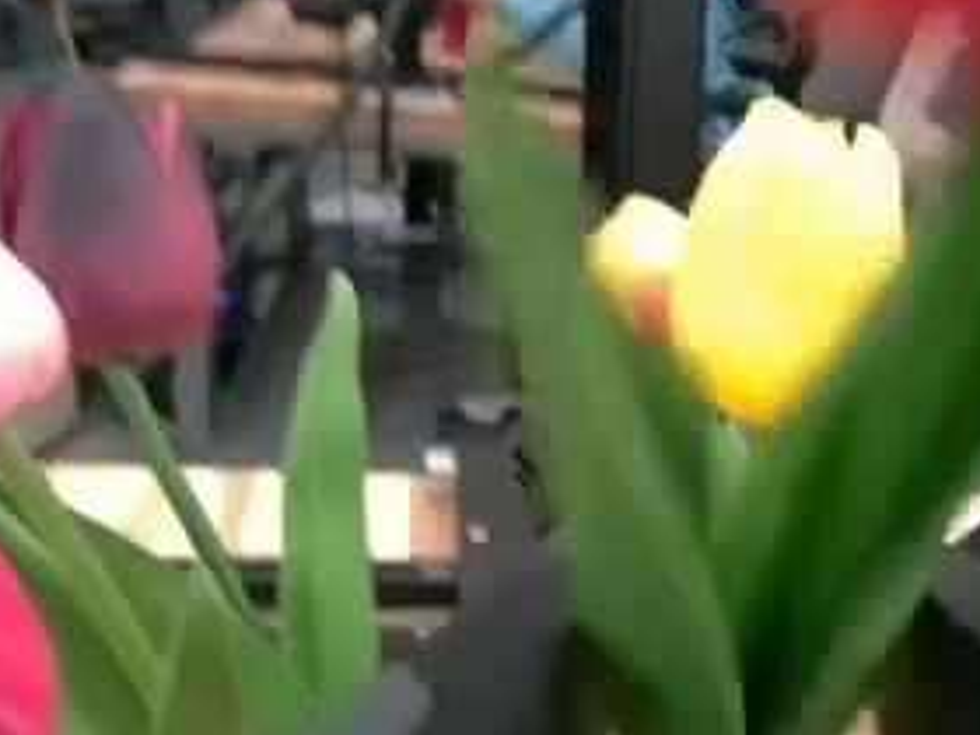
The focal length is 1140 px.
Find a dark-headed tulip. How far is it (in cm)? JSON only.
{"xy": [99, 208], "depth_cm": 17.7}
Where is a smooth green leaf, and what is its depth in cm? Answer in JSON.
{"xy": [327, 603], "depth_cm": 19.6}
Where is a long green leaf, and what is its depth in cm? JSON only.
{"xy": [869, 463], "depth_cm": 8.1}
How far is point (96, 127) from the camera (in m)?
0.182
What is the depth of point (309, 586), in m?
0.198
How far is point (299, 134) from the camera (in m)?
1.644
